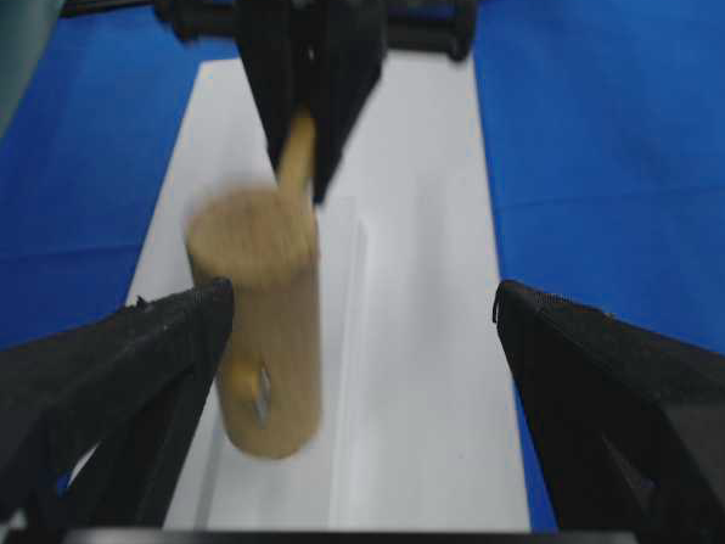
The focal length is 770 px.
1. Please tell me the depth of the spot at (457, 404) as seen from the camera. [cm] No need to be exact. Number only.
38
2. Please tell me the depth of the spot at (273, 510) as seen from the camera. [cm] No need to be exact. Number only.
34
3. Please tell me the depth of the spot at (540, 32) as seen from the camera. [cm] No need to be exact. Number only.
61
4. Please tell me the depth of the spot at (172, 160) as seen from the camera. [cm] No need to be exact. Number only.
56
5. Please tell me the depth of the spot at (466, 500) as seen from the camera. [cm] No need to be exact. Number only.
35
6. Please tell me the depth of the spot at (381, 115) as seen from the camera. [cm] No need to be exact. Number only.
56
